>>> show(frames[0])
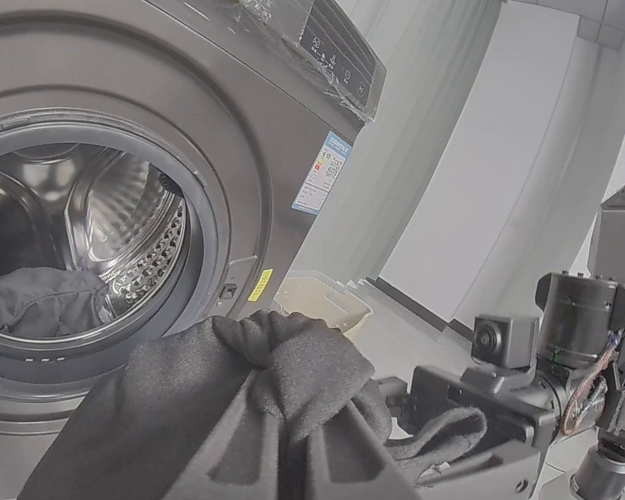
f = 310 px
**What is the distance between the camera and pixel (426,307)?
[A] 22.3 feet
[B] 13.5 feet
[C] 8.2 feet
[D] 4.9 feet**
C

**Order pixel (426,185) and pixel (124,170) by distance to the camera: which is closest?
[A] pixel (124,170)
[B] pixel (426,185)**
A

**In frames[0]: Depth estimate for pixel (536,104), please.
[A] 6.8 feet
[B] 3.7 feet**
A

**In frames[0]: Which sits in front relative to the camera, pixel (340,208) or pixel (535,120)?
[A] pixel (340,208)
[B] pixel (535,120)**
A

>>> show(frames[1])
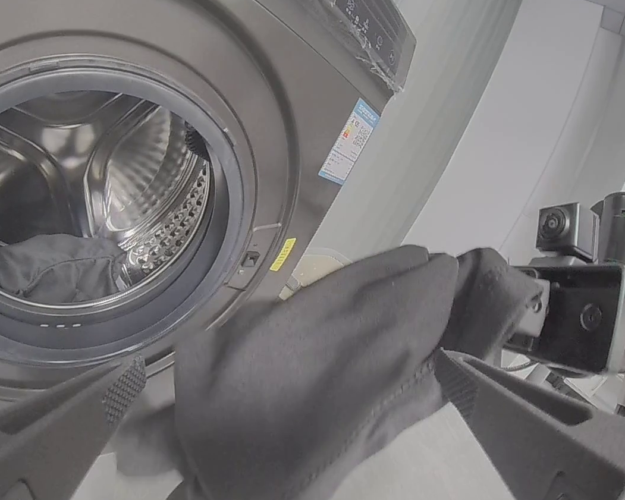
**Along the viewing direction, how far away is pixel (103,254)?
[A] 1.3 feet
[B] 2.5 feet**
A

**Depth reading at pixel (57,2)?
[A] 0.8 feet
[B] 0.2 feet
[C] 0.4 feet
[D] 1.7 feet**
C

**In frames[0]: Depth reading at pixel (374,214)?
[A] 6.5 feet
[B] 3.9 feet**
A

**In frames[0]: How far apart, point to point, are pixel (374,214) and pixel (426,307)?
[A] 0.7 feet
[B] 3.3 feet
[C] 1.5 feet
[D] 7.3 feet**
B

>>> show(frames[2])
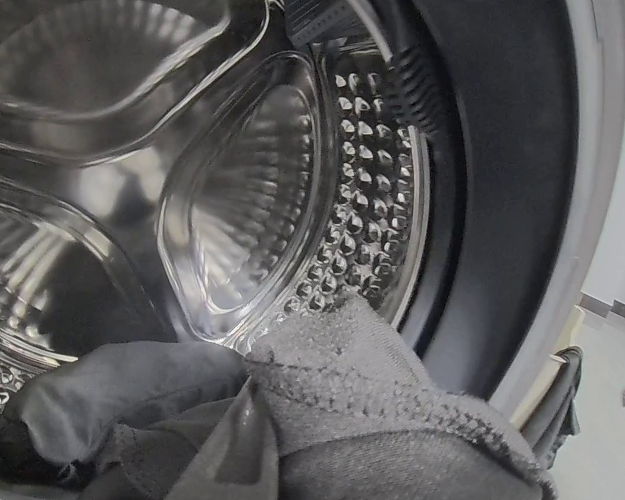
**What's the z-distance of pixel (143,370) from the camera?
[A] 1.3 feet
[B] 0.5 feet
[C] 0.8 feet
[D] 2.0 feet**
C

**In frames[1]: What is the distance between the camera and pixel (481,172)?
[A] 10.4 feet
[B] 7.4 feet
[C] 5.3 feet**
B

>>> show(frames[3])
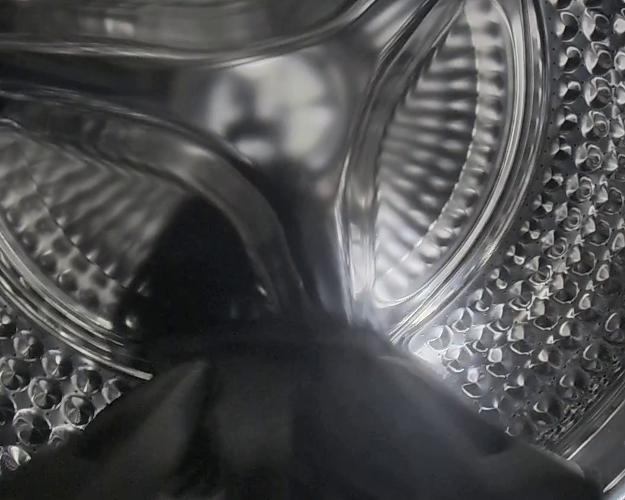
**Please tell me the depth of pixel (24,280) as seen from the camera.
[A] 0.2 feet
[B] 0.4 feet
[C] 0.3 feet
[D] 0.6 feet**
D

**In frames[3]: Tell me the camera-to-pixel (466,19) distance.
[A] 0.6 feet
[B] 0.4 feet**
A

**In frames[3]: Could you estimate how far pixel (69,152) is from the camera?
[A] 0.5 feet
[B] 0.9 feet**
A

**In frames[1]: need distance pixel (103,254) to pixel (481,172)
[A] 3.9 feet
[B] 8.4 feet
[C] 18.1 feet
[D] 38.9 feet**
B

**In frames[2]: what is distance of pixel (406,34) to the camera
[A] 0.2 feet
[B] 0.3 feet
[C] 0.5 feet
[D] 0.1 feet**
B

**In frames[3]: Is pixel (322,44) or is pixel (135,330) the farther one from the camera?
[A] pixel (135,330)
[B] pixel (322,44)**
A

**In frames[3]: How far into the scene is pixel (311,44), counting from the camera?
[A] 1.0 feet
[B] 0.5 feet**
B

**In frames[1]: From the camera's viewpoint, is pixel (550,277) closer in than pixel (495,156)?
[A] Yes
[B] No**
A

